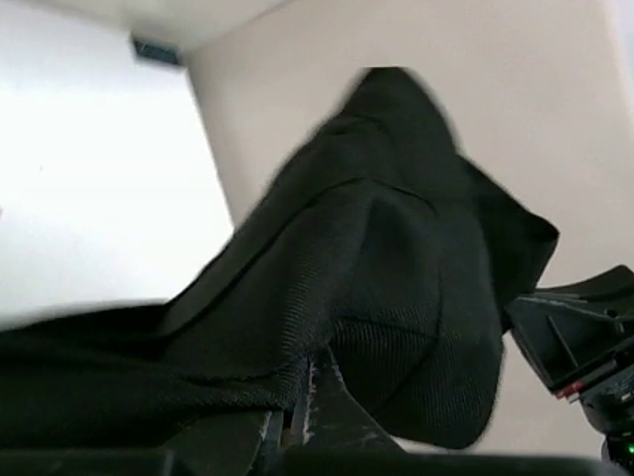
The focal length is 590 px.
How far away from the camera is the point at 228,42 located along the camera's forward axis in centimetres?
90.8

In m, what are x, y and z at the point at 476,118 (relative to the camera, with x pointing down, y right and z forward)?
(-0.161, 0.217, 0.809)

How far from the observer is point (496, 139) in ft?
2.64

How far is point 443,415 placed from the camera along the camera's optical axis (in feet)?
0.54

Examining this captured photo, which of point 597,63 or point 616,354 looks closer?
point 616,354

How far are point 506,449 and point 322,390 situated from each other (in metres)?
0.84

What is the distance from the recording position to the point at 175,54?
908 mm

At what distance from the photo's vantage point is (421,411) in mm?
162

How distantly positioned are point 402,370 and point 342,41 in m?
0.77

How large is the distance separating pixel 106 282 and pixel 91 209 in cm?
8.4

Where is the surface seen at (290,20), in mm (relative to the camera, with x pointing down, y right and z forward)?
(-313, -39, 874)

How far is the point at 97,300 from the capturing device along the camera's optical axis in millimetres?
619

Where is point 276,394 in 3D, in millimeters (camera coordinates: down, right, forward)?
(27, -7, 101)

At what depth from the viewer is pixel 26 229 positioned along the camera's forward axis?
568 millimetres

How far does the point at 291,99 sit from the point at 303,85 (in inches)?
1.04

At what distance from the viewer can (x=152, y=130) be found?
2.637 feet

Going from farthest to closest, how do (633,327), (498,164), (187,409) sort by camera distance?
(498,164)
(633,327)
(187,409)

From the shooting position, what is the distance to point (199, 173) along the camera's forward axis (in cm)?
87.3

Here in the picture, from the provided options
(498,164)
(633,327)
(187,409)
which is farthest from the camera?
(498,164)

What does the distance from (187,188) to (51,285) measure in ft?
0.98

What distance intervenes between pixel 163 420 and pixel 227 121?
0.86m

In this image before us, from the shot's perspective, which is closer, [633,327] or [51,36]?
[633,327]

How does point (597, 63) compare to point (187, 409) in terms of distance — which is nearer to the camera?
point (187, 409)
